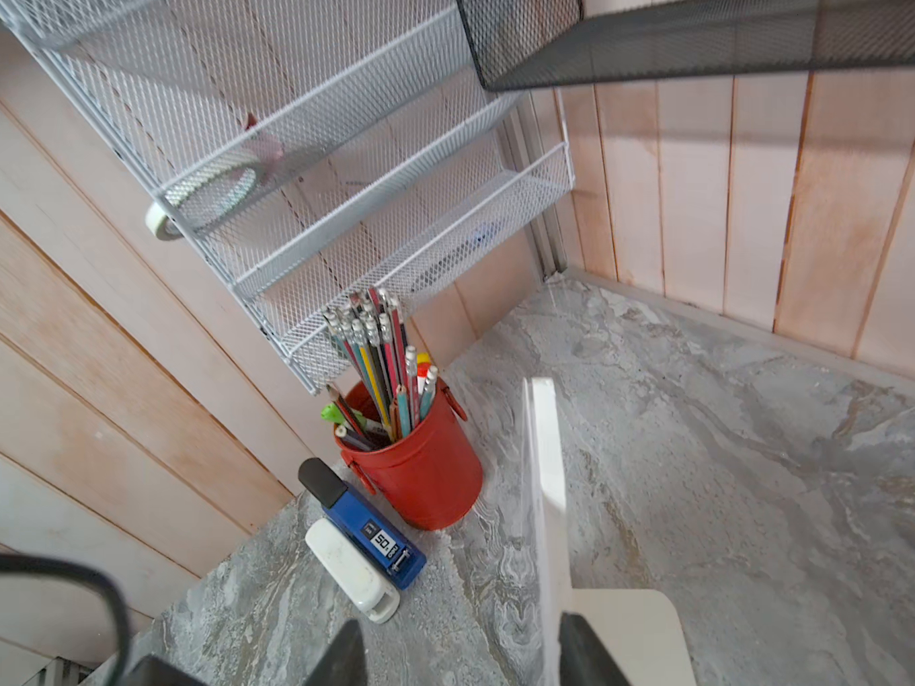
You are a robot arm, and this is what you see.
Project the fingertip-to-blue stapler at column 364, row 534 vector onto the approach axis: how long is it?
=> around 23.4 cm
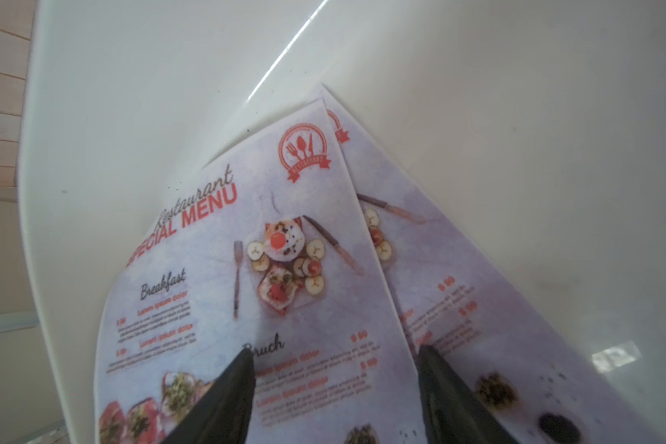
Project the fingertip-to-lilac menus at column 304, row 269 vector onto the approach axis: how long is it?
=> around 1.8 cm
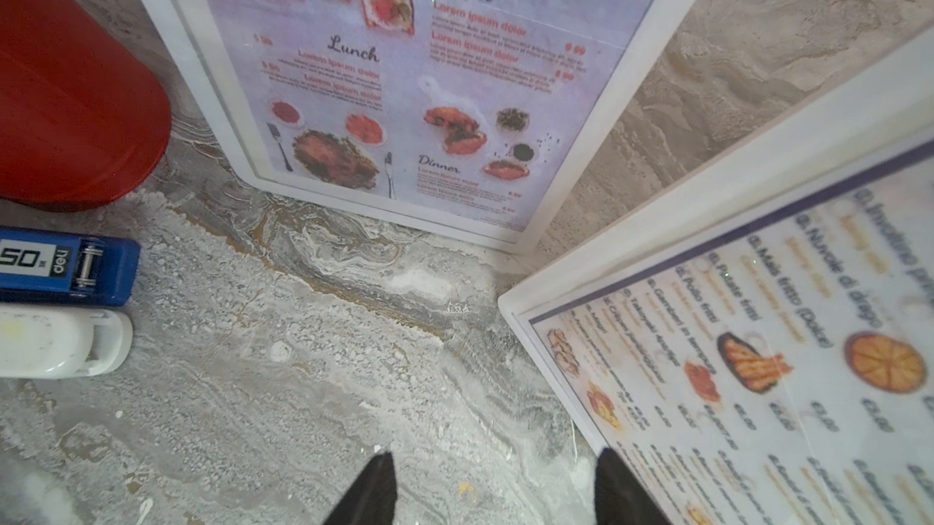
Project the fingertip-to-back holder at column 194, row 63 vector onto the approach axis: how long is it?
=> around 10.1 cm
